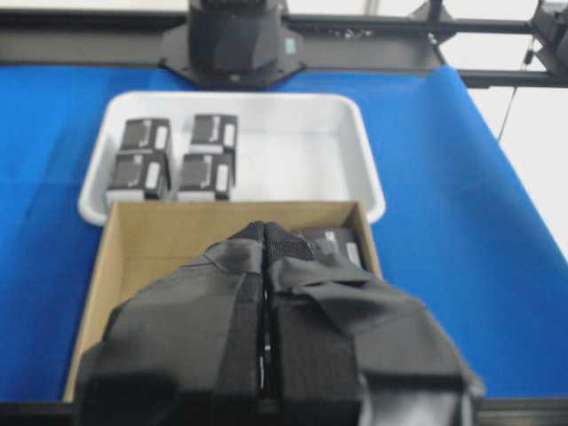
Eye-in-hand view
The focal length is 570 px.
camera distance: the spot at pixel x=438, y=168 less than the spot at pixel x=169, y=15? Yes.
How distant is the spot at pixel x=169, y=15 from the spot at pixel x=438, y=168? The distance is about 45 centimetres.
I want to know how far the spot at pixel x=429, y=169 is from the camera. The spot at pixel x=429, y=169 sits about 60 centimetres away.
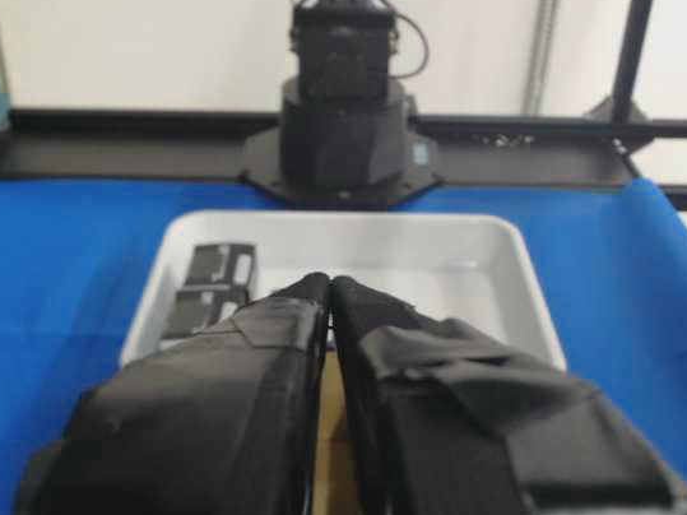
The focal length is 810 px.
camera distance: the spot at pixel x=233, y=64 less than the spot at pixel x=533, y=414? No.
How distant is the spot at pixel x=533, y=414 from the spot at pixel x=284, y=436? The distance is about 2 centimetres.
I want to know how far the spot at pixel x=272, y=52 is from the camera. The spot at pixel x=272, y=52 sits about 125 centimetres away.
